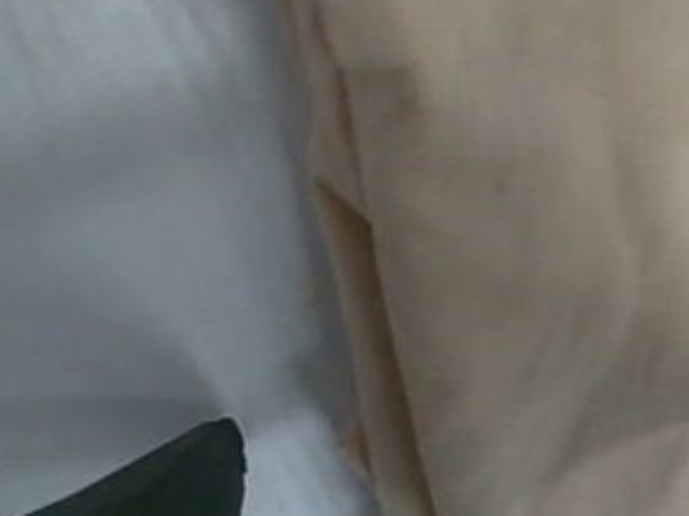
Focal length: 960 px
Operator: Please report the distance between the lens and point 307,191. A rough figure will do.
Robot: In camera coordinates, point 307,191 has a depth of 14 cm.
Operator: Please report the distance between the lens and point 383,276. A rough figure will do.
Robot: In camera coordinates, point 383,276 has a depth of 14 cm.
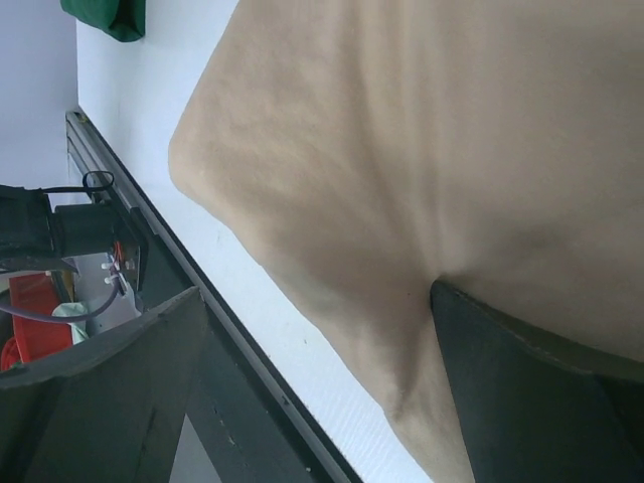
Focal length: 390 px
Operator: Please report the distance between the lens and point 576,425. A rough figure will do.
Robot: In camera coordinates, point 576,425 has a depth of 7 cm.
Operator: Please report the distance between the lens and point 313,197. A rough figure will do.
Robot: In camera coordinates, point 313,197 has a depth of 19 cm.
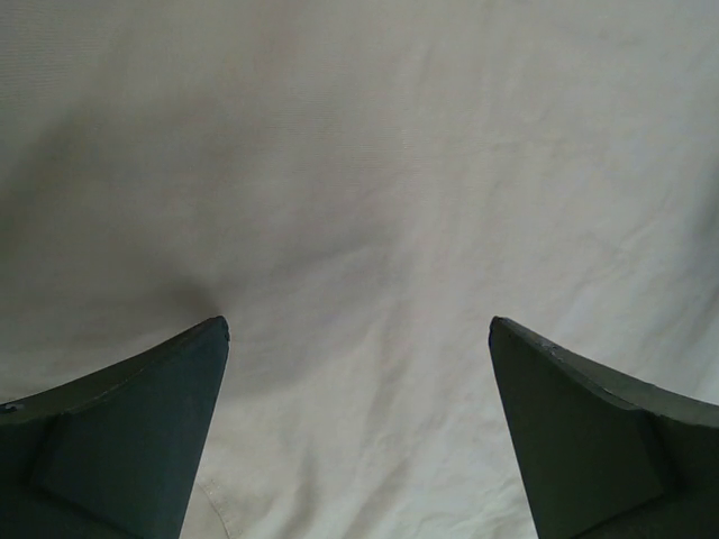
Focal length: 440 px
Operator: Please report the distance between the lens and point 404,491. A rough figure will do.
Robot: In camera coordinates, point 404,491 has a depth of 24 cm.
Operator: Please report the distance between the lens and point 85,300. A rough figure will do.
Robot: In camera coordinates, point 85,300 has a depth of 13 cm.
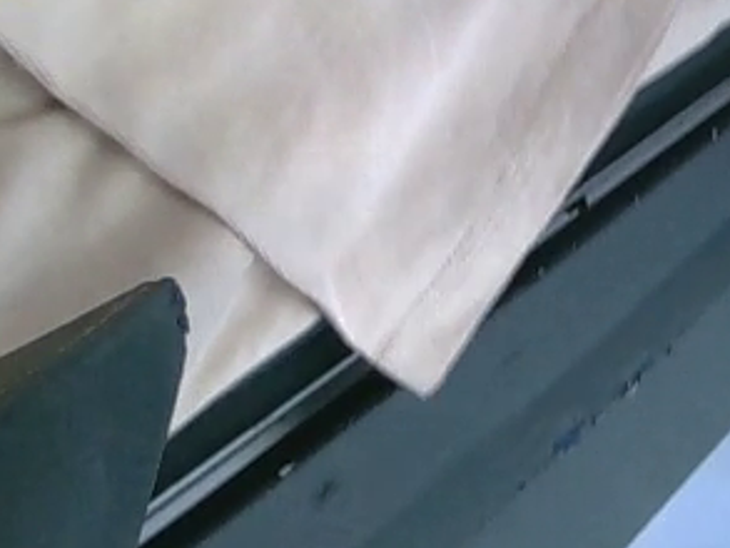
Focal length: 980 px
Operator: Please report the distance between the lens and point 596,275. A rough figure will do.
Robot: In camera coordinates, point 596,275 has a depth of 30 cm.
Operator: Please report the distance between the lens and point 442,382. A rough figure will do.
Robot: In camera coordinates, point 442,382 has a depth of 27 cm.
